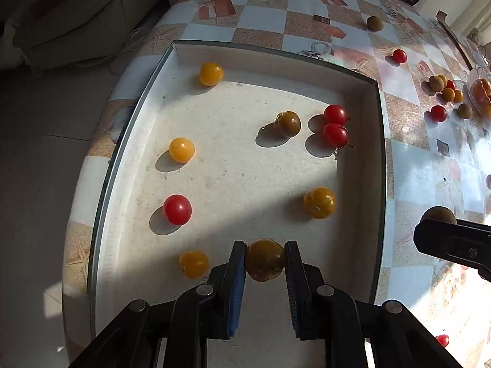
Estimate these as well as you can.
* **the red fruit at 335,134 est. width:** 0.023 m
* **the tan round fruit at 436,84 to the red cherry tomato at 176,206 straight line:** 0.361 m
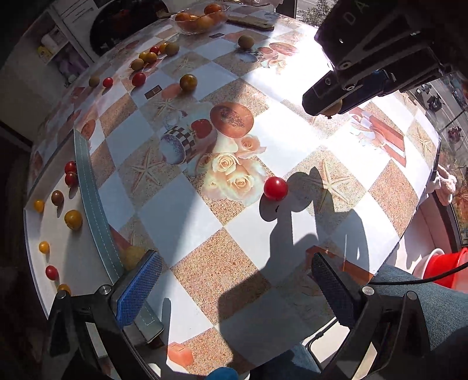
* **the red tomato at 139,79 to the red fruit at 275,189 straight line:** 0.257 m
